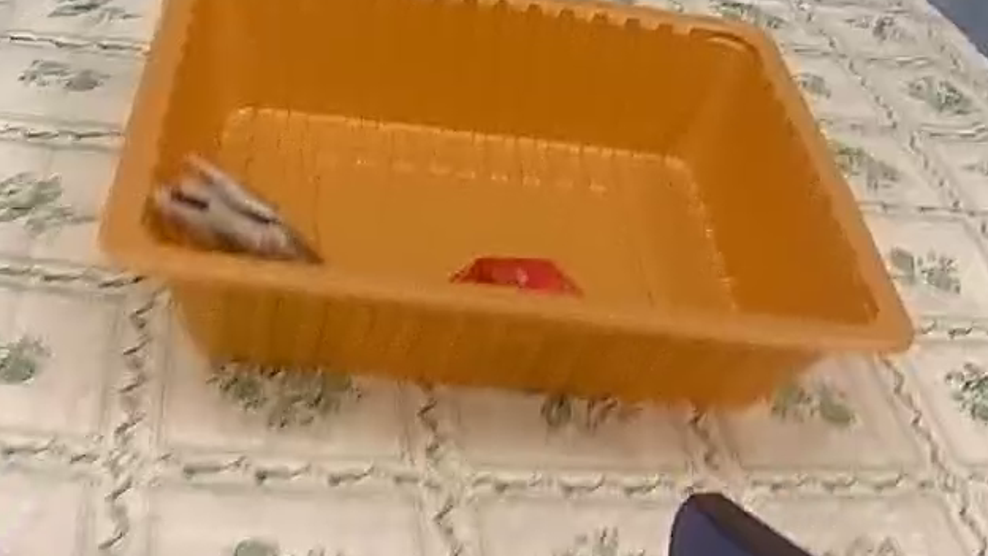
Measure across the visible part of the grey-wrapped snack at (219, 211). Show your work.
Physical size ≈ 5.2 cm
Opposite edges: (158, 186), (314, 250)
Apparent size = √((314 − 158)² + (250 − 186)²) = 169 px
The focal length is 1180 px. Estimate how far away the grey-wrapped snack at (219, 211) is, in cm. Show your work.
Distance from the camera = focal length × physical size / apparent size = 1180 × 5.2 / 169 = 36.3 cm
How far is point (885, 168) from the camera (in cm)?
57.2
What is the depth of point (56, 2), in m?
0.596
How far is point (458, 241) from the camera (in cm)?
47.3
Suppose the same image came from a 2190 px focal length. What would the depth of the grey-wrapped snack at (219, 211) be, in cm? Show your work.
Distance from the camera = focal length × physical size / apparent size = 2190 × 5.2 / 169 = 67.4 cm
